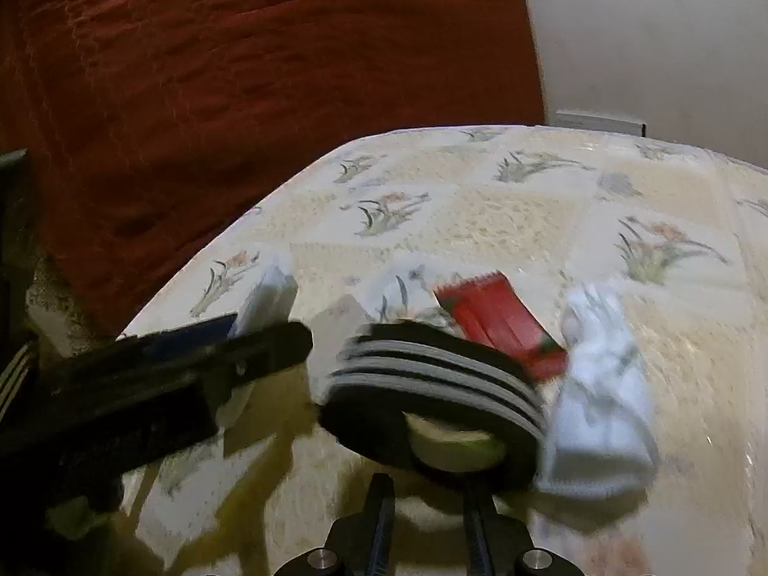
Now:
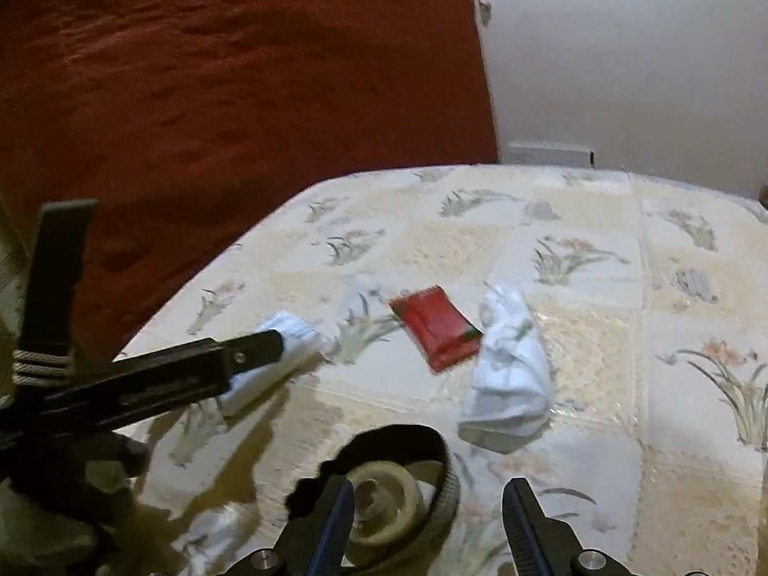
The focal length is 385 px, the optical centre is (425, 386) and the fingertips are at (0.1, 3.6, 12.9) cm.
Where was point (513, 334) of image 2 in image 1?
[614, 366]
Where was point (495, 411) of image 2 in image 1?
[585, 480]
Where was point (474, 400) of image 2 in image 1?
[554, 459]
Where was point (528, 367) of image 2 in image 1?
[634, 420]
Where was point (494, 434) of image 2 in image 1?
[576, 505]
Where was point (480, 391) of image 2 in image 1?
[567, 451]
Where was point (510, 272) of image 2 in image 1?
[591, 261]
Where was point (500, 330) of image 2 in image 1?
[595, 356]
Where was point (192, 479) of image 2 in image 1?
[180, 517]
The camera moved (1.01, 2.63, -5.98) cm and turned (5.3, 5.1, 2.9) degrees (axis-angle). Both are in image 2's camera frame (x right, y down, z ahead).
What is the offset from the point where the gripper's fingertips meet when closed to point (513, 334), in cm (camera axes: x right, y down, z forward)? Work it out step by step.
In image 1: (614, 366)
Lens distortion: too large to triangulate
Depth by eye: about 18.3 cm
Right of the camera = (x - centre x) * depth / focal length = (513 - 425) * 18.3 / 385 = 4.2 cm
Down from the camera = (y - centre y) * depth / focal length = (334 - 386) * 18.3 / 385 = -2.5 cm
From the fingertips = (right, down, depth) - fingertips = (4.2, -2.5, 18.3) - (0.1, 3.6, 12.9) = (4.1, -6.1, 5.4) cm
Between the fingers? no
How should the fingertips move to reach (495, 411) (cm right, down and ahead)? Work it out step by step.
In image 1: (585, 480)
Lens distortion: large, but it has little effect on this depth
With the camera's turn undone = (585, 480) rotated by (-5.3, -5.1, -2.9) degrees = (555, 507)
Shift in y = 507 - 411 = 96 px
Pixels from centre = 507 - 386 = 121 px
Depth = (focal length * move down - pixels from centre * move ahead) / shift = (385 * 2.63 - 121 * (-5.98)) / 96 = (1012.55 - (-723.58)) / 96 = 1736.13 / 96 = 18.1 cm
Right of the camera = (x - centre x) * depth / focal length = (495 - 425) * 18.1 / 385 = 3.3 cm
Down from the camera = (y - centre y) * depth / focal length = (411 - 386) * 18.1 / 385 = 1.2 cm
From the fingertips = (right, down, depth) - fingertips = (3.3, 1.2, 18.1) - (0.1, 3.6, 12.9) = (3.2, -2.4, 5.2) cm
Between the fingers? no
